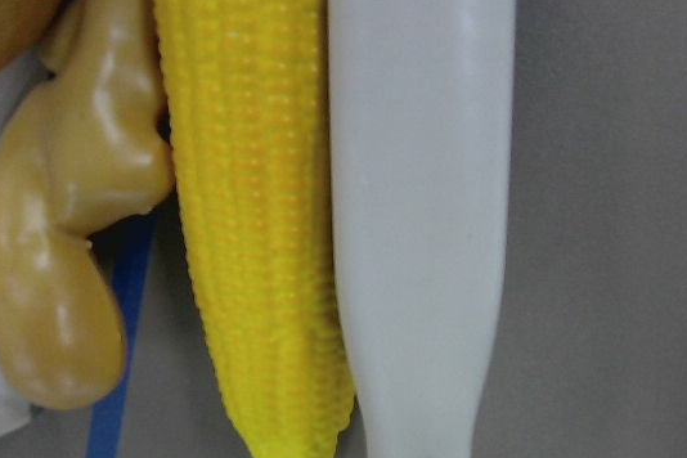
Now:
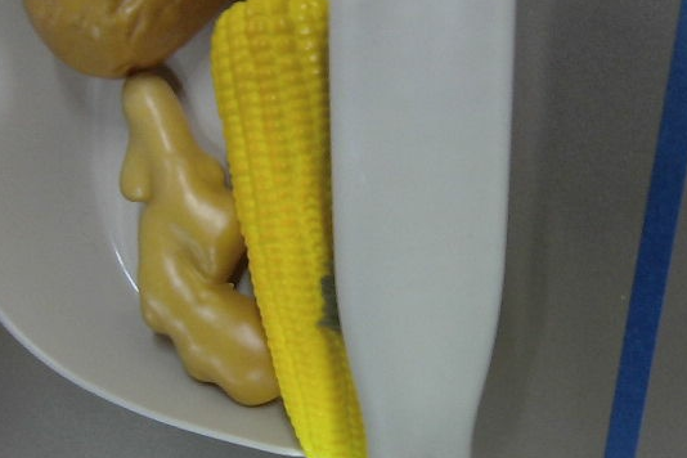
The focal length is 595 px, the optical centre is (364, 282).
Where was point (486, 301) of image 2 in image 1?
moved
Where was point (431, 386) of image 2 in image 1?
moved
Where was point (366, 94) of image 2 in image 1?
moved
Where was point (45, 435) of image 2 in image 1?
out of view
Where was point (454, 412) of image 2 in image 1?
moved
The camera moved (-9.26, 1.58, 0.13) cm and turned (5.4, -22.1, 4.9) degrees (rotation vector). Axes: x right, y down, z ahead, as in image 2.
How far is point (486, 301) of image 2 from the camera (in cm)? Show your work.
Match in image 1: it moved, so can't triangulate
Depth ≈ 11.7 cm
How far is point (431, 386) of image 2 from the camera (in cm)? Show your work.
Match in image 1: it moved, so can't triangulate
Depth ≈ 11.8 cm
